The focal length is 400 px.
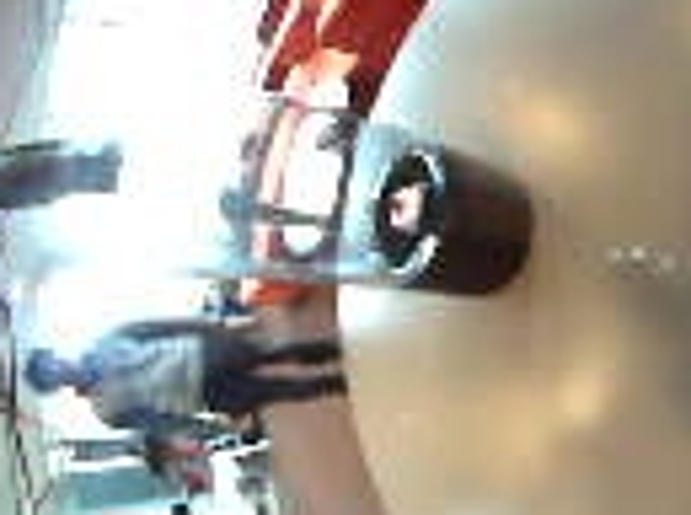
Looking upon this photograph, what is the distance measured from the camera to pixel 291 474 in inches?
136.19

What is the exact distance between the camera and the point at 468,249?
0.279 metres

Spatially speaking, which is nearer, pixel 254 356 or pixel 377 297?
pixel 377 297

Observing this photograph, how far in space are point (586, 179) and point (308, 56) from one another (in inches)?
102.00

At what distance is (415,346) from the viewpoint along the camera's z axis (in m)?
0.436

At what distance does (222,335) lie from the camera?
1.943 metres

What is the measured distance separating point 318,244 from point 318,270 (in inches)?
0.81

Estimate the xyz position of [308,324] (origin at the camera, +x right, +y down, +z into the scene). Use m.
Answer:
(-0.282, 0.472, 3.035)

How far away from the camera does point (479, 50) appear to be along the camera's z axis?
1.315ft

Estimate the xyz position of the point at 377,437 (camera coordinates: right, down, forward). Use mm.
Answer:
(30, 231, 504)

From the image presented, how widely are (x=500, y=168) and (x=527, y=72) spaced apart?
93 mm

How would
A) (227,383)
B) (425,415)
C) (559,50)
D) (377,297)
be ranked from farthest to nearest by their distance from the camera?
(227,383) → (377,297) → (425,415) → (559,50)

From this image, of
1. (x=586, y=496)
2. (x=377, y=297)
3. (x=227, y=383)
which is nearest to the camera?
(x=586, y=496)

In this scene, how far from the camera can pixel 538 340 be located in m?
0.274

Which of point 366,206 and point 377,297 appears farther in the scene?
point 377,297

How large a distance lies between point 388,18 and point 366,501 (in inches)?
92.98

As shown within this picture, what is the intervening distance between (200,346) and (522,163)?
1.785 metres

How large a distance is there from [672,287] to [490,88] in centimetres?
27.1

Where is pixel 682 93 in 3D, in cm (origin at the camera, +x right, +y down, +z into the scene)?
(19.5, -11.8, 18.8)

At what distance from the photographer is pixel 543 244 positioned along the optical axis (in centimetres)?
28.3

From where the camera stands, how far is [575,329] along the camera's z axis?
243 millimetres

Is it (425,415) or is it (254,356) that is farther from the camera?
(254,356)

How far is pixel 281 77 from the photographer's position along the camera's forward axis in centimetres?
382.6
